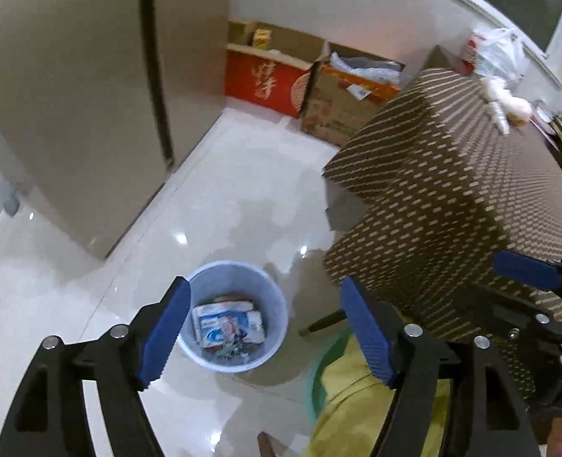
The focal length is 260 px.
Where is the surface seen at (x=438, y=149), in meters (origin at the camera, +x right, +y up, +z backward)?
(0.151, 0.072, -0.204)

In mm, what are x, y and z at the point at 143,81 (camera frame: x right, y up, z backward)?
(-373, 400, -553)

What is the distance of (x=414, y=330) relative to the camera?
0.253ft

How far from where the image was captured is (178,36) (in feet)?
1.851

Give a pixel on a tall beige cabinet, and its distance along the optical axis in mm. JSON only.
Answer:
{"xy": [76, 100], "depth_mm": 371}

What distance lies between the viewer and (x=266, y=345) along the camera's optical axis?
579 millimetres

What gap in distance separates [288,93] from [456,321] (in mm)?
1205

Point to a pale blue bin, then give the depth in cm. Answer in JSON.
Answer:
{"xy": [219, 277], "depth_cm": 60.8}

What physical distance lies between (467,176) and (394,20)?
1.169m

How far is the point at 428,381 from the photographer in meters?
0.055

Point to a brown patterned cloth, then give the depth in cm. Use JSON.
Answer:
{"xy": [453, 184], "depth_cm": 18.6}

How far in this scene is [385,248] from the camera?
259mm

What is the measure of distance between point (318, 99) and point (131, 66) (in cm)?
80.1

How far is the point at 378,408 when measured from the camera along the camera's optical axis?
0.266m

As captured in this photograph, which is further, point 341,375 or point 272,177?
point 272,177

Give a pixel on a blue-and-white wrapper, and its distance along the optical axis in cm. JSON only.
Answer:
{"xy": [229, 324], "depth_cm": 65.8}

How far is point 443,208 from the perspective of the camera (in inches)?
7.68

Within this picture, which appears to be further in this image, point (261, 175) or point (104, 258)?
point (261, 175)

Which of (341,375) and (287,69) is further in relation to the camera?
(287,69)

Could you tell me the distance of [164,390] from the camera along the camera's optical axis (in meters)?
0.594

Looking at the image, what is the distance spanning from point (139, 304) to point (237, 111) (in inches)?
39.70
